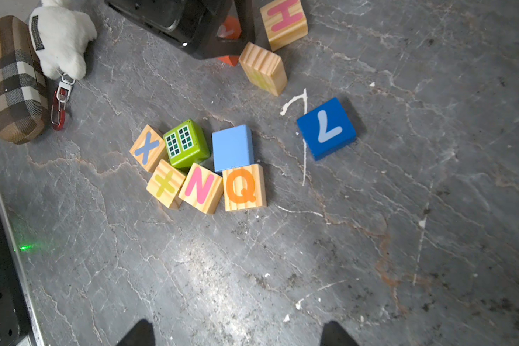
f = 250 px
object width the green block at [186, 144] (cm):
3.3
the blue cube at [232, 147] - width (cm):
3.2
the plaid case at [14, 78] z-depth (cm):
27.0
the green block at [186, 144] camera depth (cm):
19.9
